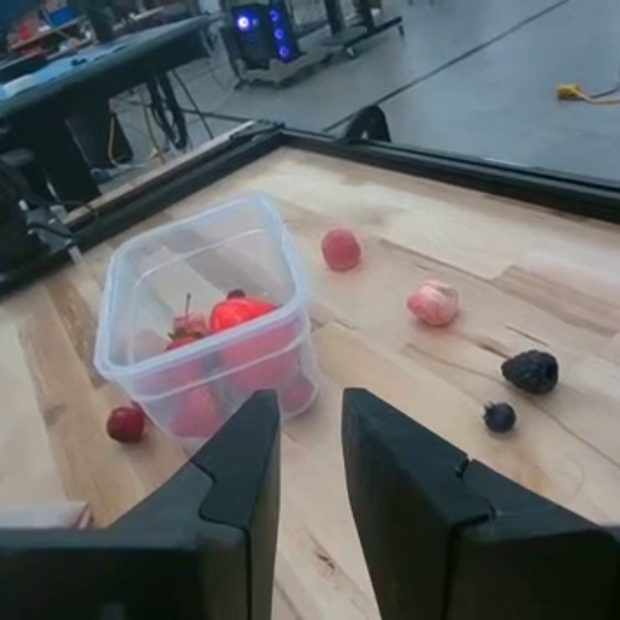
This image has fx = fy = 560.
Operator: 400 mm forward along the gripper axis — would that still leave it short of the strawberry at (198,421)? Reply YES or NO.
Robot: NO
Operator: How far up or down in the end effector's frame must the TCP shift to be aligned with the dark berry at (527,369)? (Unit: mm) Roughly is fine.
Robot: For the arm to point straight at the dark berry at (527,369), its up/down shift in the gripper's own frame is 75 mm down.
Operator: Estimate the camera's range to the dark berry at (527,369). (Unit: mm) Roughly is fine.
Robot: I'd estimate 292 mm.
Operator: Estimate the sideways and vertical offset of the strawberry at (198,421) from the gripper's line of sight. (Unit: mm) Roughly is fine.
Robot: Translate 44 mm to the left and 115 mm down.
